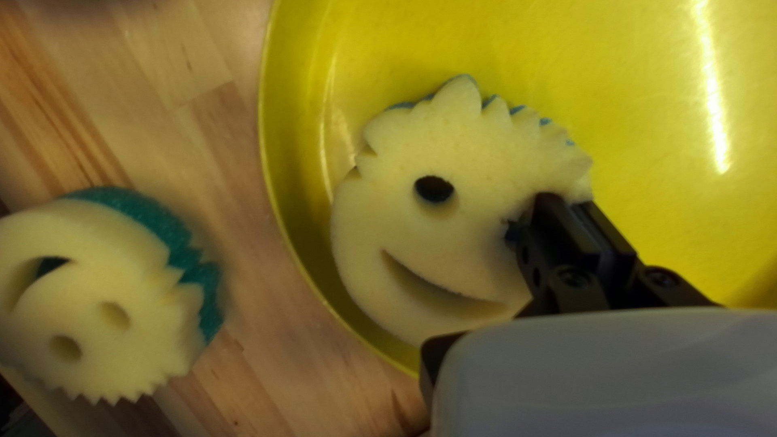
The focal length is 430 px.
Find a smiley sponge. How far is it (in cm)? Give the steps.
Location: (111, 316)
Opposite edges: (110, 187), (110, 402)
Span in the image = 402 - 187 = 215 px
Actual span ≈ 10.4 cm
Distance from the camera = focal length × actual span / span in the image = 430 × 10.4 / 215 = 20.8 cm
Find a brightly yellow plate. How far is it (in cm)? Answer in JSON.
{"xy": [648, 72], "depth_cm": 16.9}
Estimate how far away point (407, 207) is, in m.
0.163
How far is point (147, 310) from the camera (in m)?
0.187
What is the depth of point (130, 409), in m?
0.265
